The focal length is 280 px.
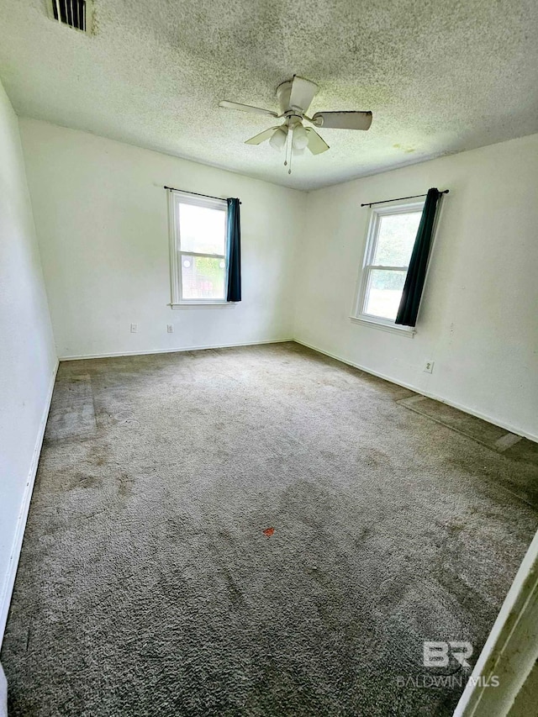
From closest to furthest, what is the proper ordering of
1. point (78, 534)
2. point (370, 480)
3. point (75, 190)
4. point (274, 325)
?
point (78, 534) → point (370, 480) → point (75, 190) → point (274, 325)

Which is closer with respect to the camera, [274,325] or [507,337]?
[507,337]

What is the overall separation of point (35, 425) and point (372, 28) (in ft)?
10.2

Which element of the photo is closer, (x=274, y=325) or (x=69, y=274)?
(x=69, y=274)

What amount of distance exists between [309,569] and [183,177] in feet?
14.0

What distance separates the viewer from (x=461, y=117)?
7.13 ft

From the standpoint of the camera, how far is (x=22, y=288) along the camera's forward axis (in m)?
2.01

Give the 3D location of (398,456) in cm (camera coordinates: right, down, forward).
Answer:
(98, 74, 211)

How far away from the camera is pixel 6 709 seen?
0.79 m

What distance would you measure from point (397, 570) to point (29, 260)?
11.2 ft

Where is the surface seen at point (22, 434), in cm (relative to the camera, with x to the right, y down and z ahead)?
(-138, 42, 155)

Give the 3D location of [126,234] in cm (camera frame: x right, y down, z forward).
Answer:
(-178, -155, 347)

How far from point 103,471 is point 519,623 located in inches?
77.2

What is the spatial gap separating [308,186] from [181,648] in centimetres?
503

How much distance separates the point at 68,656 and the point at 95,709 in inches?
7.7

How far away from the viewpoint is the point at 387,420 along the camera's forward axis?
260cm

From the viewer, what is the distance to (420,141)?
8.58 ft

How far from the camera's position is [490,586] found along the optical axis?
124 cm

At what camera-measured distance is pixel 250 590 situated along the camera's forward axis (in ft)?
3.80

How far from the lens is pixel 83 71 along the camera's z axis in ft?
6.47

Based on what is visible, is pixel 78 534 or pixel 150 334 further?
pixel 150 334

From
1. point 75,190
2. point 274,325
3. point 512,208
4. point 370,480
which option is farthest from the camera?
point 274,325

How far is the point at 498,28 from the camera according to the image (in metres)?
1.41
